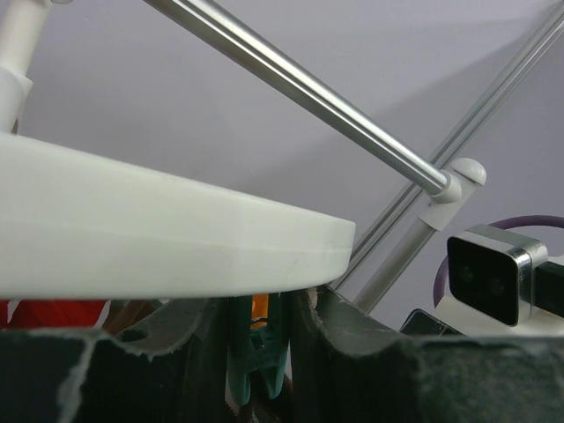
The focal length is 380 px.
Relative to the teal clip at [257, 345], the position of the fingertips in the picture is higher.
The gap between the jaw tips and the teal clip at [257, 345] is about 35 millimetres.
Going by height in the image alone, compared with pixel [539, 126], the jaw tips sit lower.
